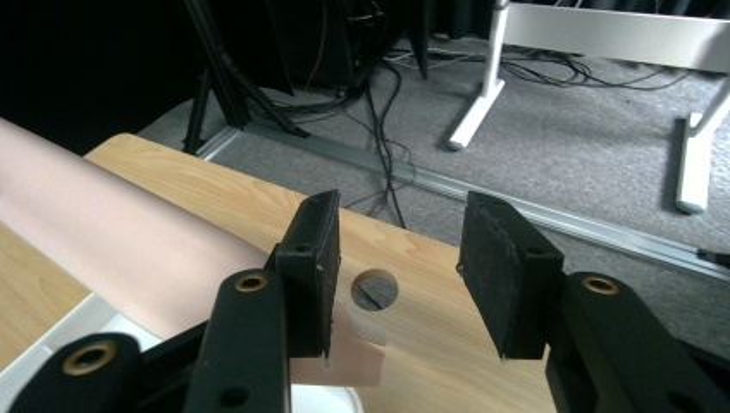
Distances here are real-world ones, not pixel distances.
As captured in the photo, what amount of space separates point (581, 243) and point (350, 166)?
2.572 ft

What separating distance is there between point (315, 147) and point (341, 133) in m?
0.127

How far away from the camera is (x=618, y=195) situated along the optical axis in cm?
111.8

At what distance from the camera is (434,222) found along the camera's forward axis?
3.858 feet

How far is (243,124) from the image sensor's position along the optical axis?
1.569m

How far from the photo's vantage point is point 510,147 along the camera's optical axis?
4.318 ft

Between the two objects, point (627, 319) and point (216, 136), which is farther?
point (216, 136)

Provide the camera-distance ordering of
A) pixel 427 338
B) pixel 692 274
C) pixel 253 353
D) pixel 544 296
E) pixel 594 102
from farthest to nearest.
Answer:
pixel 594 102 > pixel 692 274 > pixel 427 338 > pixel 544 296 > pixel 253 353

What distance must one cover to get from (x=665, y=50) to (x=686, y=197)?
0.426m

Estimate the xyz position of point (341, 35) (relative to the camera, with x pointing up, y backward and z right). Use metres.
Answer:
(0.634, -1.385, -0.084)

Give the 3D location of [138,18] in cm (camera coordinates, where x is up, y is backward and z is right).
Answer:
(58.7, -115.7, -70.4)

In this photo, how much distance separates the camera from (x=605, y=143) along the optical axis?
4.174ft

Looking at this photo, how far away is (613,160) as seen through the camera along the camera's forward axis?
1215 mm

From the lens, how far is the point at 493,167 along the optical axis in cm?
125.6

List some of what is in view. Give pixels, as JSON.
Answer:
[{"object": "pink lid", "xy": [112, 240]}]

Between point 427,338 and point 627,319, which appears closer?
point 627,319

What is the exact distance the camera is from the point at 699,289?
0.896 m

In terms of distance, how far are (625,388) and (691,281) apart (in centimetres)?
116.4
